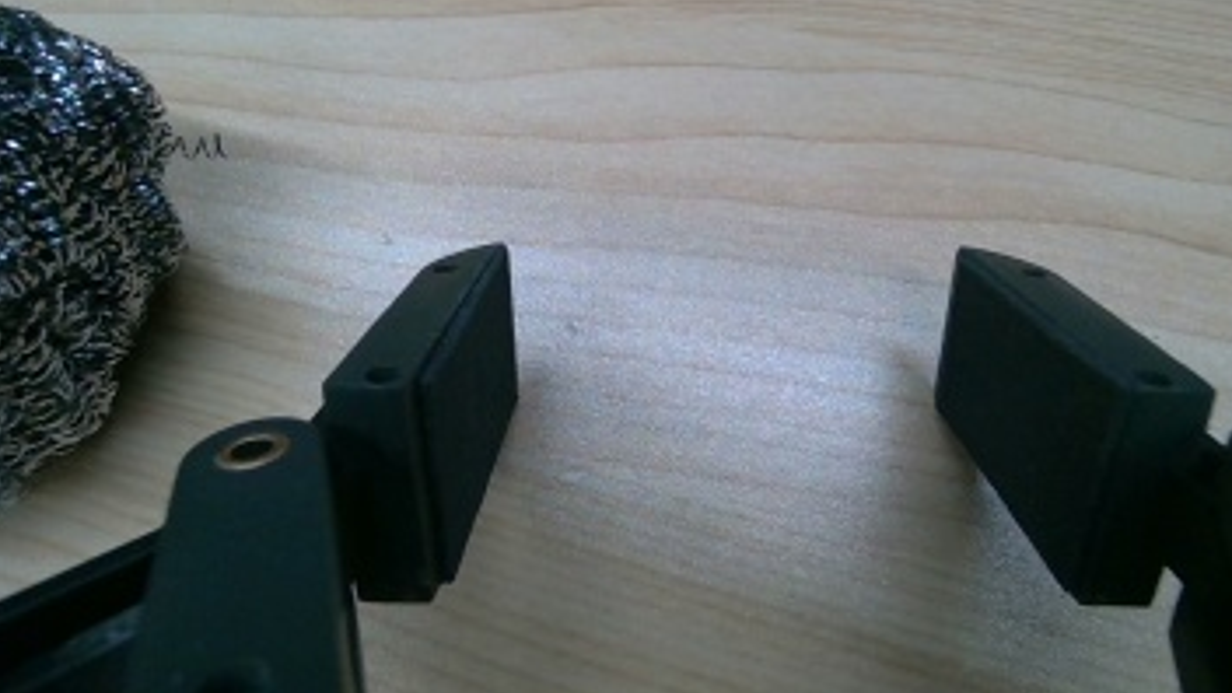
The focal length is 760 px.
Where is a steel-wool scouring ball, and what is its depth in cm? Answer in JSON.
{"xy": [54, 222], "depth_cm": 8.1}
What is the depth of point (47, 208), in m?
0.081
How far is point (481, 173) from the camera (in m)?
0.126
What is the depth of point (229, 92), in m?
0.134
